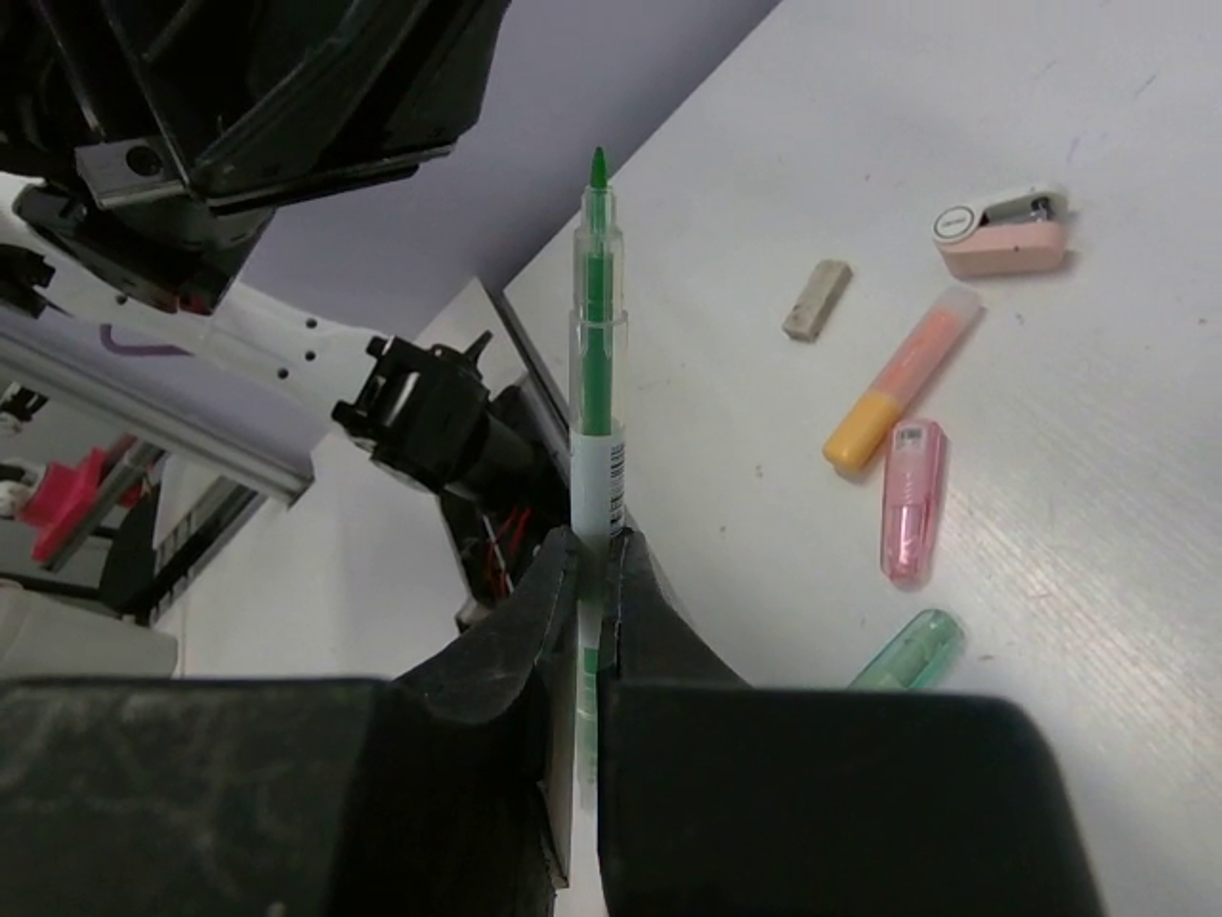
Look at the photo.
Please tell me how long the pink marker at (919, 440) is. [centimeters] About 8.4 cm
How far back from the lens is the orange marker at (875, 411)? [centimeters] About 39.5 cm
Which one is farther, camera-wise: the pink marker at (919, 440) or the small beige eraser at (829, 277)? The small beige eraser
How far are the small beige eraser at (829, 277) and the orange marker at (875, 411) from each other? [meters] About 0.114 m
